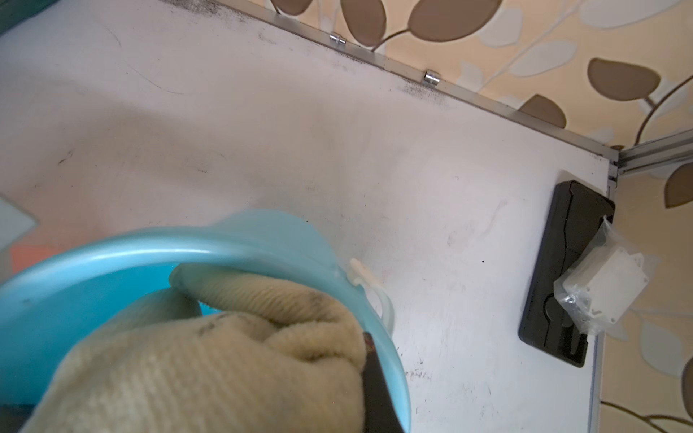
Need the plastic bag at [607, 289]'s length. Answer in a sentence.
The real-world length of the plastic bag at [607, 289] comes to approximately 12.6 centimeters.

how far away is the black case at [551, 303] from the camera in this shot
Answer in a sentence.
By my estimate, the black case at [551, 303] is 35.2 centimeters from the camera.

